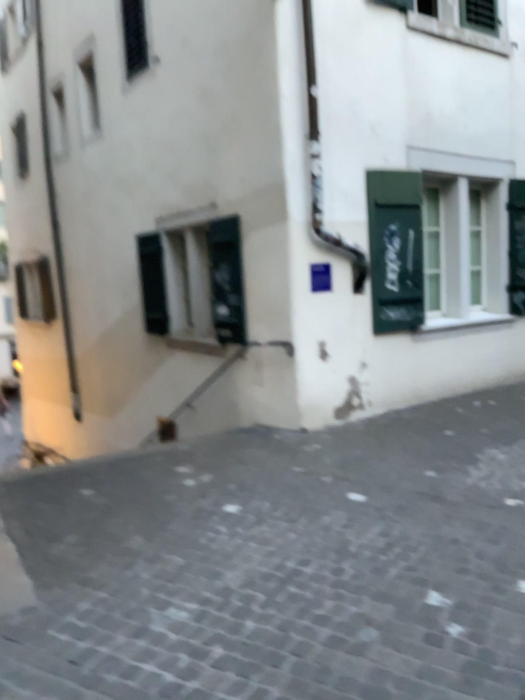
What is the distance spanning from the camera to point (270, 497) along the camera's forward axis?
12.8ft

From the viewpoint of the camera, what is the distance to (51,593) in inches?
110

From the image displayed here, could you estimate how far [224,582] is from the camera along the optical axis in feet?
9.18

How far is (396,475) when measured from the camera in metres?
4.24

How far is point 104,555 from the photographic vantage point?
318 centimetres

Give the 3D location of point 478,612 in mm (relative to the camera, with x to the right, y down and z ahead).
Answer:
(930, 1157, 2512)

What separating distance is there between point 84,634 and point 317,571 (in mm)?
1102

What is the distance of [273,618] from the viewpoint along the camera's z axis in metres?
2.48

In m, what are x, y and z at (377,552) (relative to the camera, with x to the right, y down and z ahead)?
(0.61, 1.10, 3.06)

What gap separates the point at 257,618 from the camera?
249 cm

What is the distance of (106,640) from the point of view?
237cm

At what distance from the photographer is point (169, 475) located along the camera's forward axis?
4.53 metres

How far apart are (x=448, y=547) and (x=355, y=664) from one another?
1.16 metres

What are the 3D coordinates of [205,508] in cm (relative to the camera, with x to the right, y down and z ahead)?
(-36, 107, 377)
